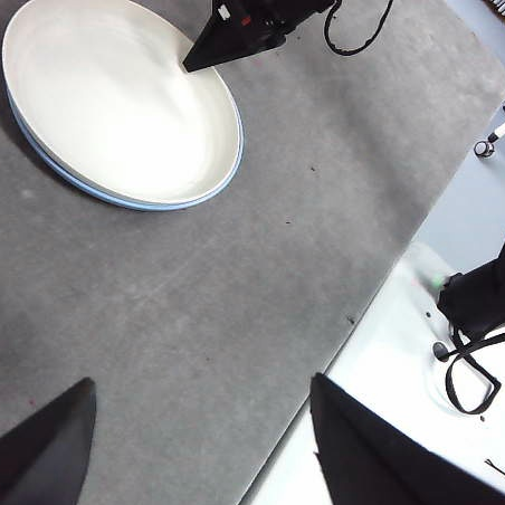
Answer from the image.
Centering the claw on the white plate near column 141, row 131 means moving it 56 millimetres to the left and 29 millimetres up.
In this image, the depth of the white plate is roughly 439 millimetres.
